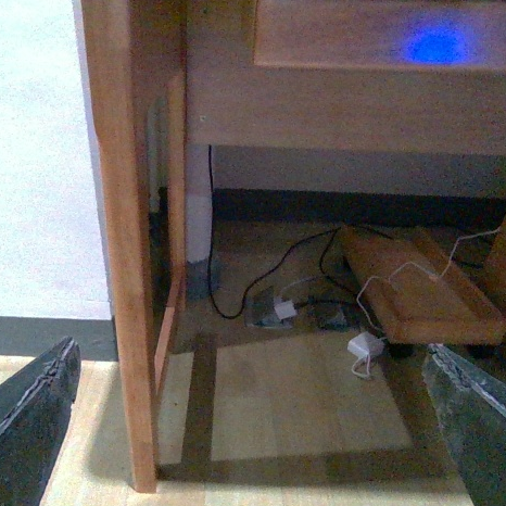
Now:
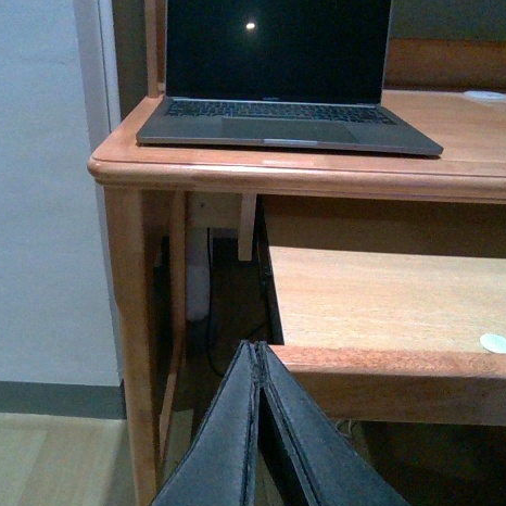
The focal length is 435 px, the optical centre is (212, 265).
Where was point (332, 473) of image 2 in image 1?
on the gripper
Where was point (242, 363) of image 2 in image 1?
on the gripper
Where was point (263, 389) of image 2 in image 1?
on the gripper
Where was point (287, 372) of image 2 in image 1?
on the gripper
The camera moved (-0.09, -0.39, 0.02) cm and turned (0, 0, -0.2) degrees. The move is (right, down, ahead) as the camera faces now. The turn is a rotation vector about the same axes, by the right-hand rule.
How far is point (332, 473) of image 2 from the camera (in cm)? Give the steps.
In image 1: it moves with the camera, so can't triangulate
Estimated depth: about 6.3 cm
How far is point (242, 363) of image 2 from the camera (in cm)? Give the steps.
In image 1: it moves with the camera, so can't triangulate
Estimated depth: about 8.9 cm
